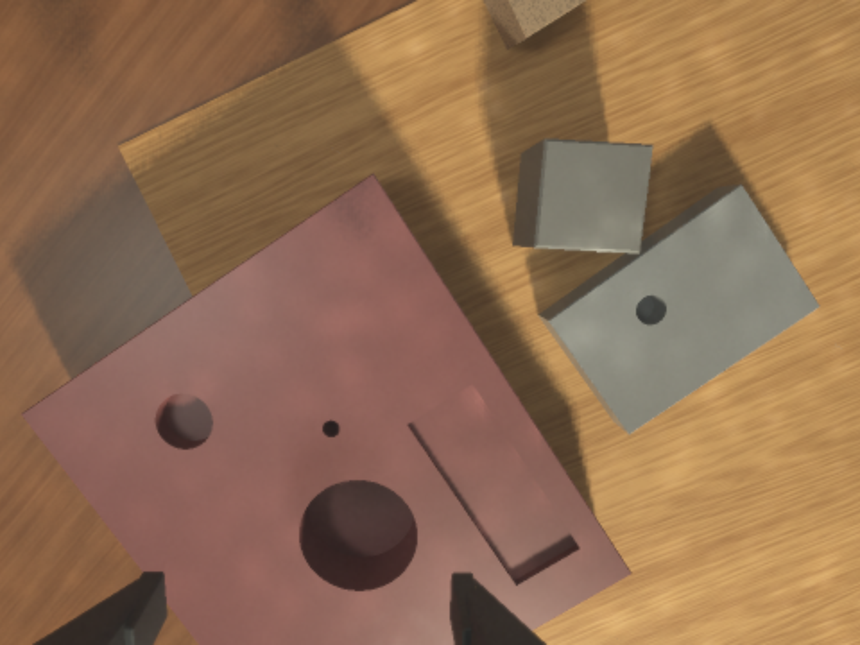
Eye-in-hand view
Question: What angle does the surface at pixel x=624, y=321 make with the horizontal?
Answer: 0 degrees

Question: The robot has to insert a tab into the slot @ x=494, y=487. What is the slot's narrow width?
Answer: 30 mm

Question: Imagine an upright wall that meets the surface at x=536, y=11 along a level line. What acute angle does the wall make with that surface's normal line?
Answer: 9 degrees

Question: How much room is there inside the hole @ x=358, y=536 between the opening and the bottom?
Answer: 25 mm

